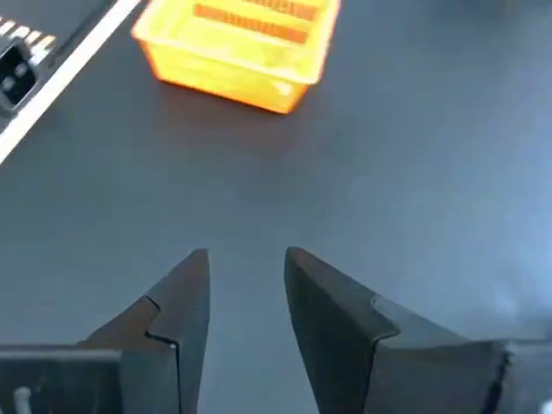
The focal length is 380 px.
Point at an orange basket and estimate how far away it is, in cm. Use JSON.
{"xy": [224, 39], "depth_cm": 37.9}
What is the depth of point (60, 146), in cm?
31.7
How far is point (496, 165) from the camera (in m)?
0.33
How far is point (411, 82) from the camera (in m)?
0.37
